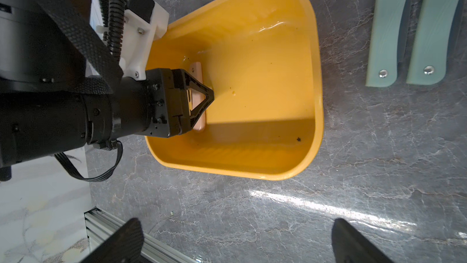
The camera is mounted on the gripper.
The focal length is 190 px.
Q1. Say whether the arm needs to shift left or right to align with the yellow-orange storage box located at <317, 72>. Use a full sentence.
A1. Aligning the TCP with the yellow-orange storage box located at <317, 72> requires a shift to the right.

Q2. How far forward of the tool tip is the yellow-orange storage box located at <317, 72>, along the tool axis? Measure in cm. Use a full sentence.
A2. The remaining forward travel before the fingers are even with the yellow-orange storage box located at <317, 72> is 8.2cm.

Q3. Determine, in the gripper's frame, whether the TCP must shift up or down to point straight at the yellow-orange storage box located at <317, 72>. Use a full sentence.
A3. In the end effector's frame, pointing straight at the yellow-orange storage box located at <317, 72> requires the gripper to move up.

